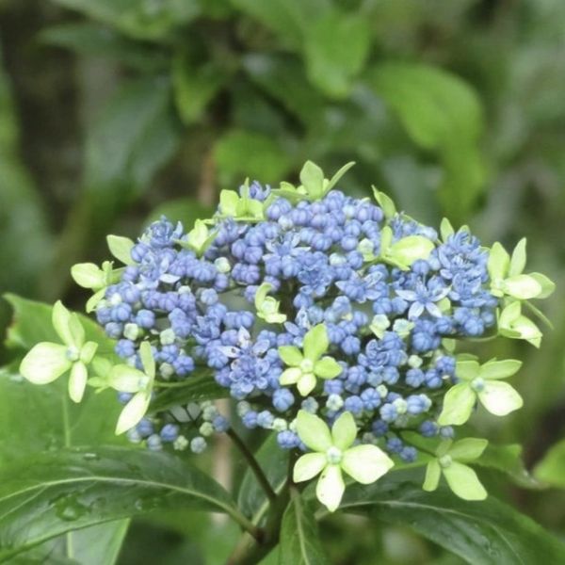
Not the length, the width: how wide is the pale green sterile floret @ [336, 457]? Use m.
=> 0.024 meters.
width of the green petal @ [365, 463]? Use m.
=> 0.010 meters.
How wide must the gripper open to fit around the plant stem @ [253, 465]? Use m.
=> 0.002 meters.
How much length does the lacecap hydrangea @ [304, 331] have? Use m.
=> 0.130 meters.
